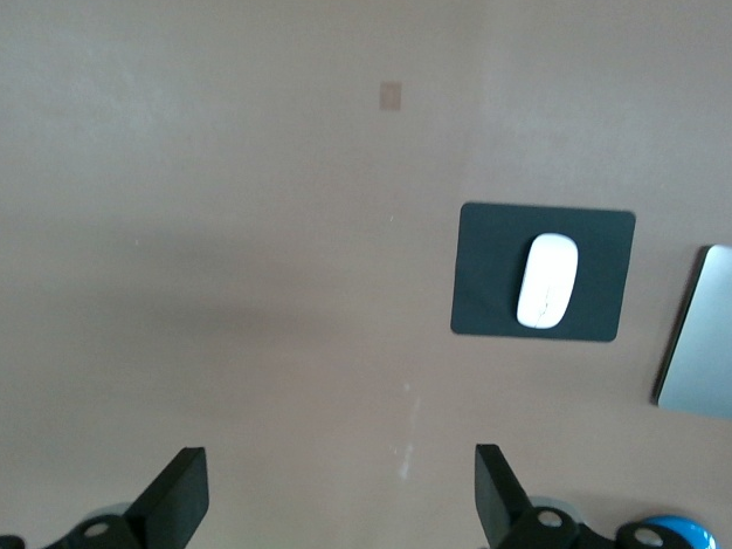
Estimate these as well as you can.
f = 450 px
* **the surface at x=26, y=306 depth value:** 0.573 meters.
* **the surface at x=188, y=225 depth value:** 0.547 meters.
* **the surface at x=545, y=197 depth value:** 0.528 meters.
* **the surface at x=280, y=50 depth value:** 0.507 meters.
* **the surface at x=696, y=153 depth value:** 0.513 meters.
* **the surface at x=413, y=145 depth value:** 0.521 meters.
